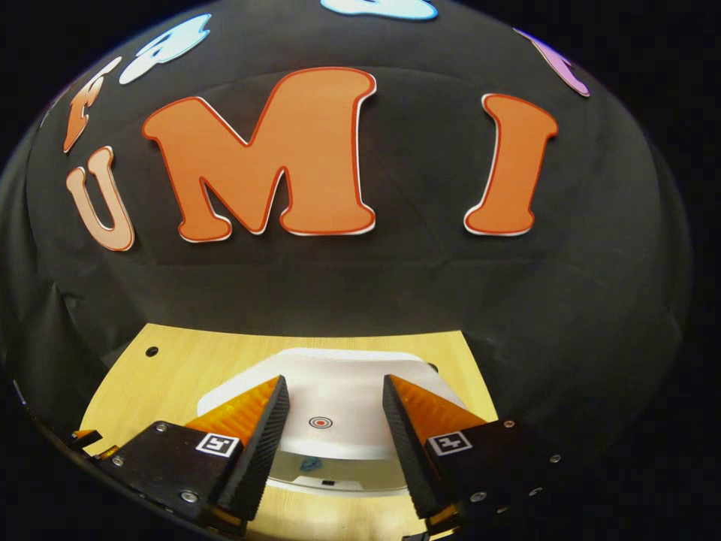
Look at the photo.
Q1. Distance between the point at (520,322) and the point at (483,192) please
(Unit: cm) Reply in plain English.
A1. It's about 44.4 cm.

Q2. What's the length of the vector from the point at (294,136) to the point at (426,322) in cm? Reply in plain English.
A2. roughly 49.6 cm

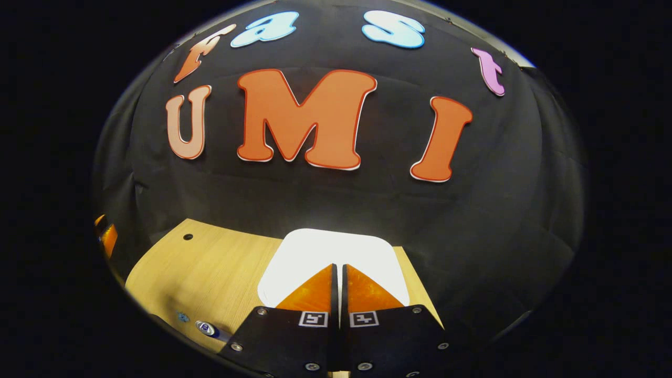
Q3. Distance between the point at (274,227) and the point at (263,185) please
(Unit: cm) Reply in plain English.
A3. It's about 19.3 cm.

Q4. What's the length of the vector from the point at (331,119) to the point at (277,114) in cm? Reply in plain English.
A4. roughly 12.4 cm

